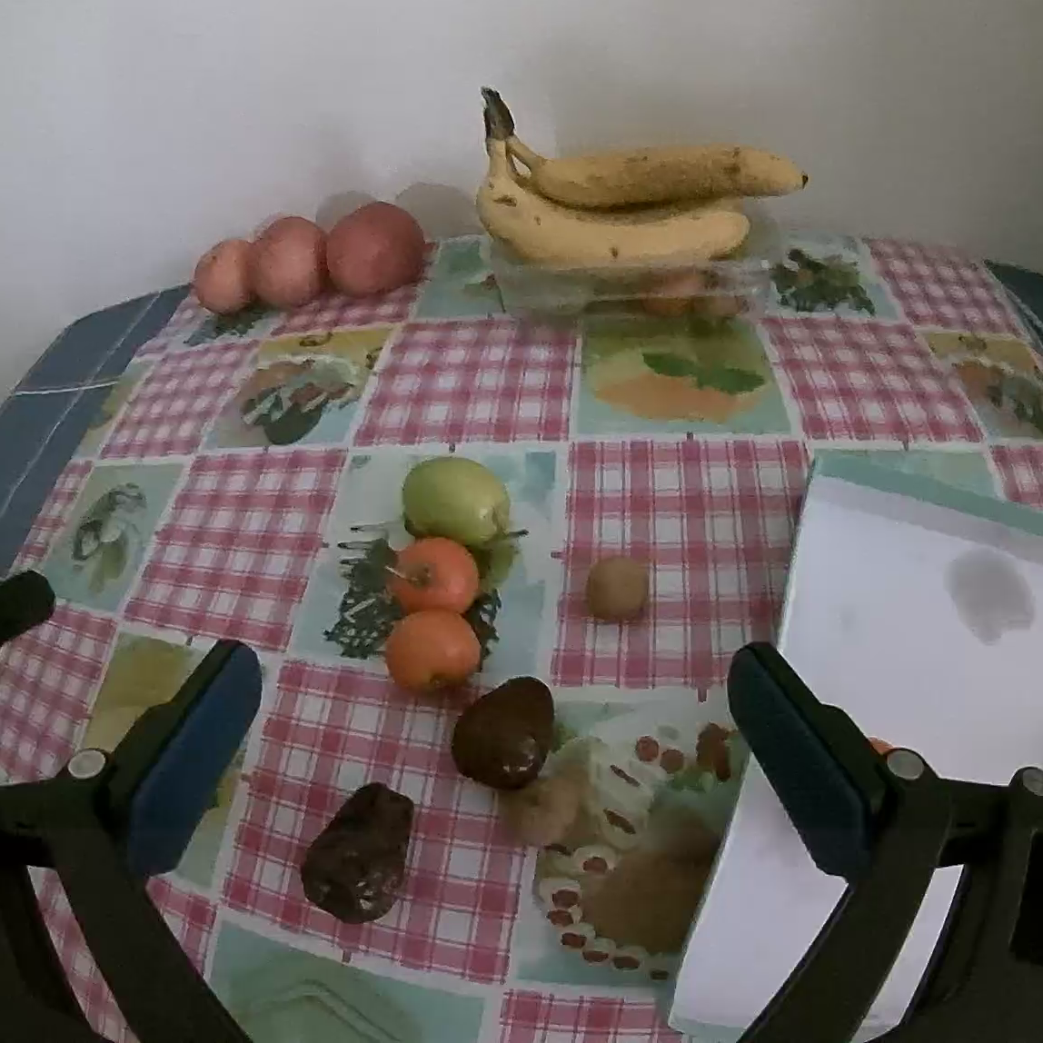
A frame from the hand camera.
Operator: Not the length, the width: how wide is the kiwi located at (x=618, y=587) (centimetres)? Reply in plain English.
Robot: The kiwi located at (x=618, y=587) has a width of 2.7 cm.
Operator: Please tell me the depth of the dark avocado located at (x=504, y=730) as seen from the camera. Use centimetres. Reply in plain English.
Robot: From the lens, the dark avocado located at (x=504, y=730) is about 18.0 cm away.
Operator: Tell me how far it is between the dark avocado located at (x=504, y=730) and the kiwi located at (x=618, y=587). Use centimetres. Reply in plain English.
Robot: The dark avocado located at (x=504, y=730) and the kiwi located at (x=618, y=587) are 7.1 cm apart.
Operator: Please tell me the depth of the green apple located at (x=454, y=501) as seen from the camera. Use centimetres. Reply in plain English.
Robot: The camera is separated from the green apple located at (x=454, y=501) by 23.8 cm.
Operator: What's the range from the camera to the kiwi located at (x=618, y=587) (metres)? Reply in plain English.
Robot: From where the picture was taken, the kiwi located at (x=618, y=587) is about 0.212 m away.
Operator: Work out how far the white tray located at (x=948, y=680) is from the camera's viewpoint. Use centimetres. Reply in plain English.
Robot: The white tray located at (x=948, y=680) sits 16.5 cm from the camera.
